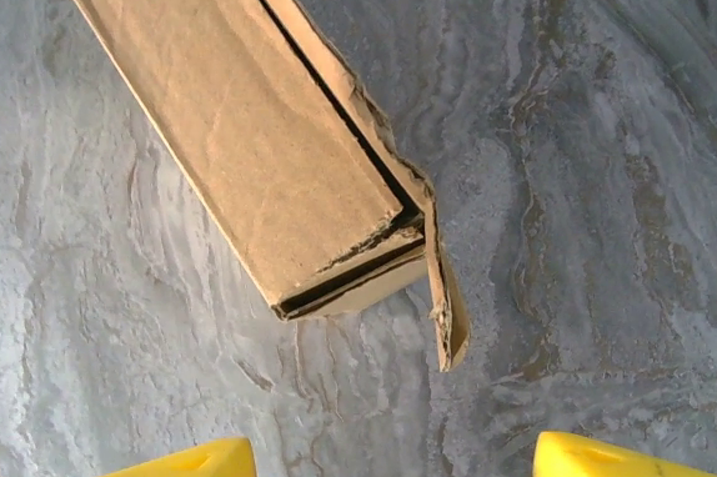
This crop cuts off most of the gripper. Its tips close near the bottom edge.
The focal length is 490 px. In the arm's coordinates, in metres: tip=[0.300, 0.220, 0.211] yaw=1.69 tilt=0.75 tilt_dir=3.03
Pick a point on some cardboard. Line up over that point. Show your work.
Cardboard: pixel (281, 142)
Going straight down, the gripper lands at: (323, 432)
Gap right in the picture: about -0.025 m
Gap up in the picture: about 0.085 m
Picture right, in the arm's axes = (cos(yaw), sin(yaw)) = (cos(1.69), sin(1.69)) = (-0.119, 0.993)
Picture up, in the arm's axes = (-sin(yaw), cos(yaw)) = (-0.993, -0.119)
Move = gap right * picture right + gap up * picture up = -0.025 * (-0.119, 0.993) + 0.085 * (-0.993, -0.119) = (-0.081, -0.035) m
New position = tip + move = (0.300, 0.220) + (-0.081, -0.035) = (0.219, 0.185) m
Distance to move = sqrt((-0.081)^2 + (-0.035)^2) = 0.088 m
Already lined up (within 0.02 m)? 0.088 >= 0.02, so no
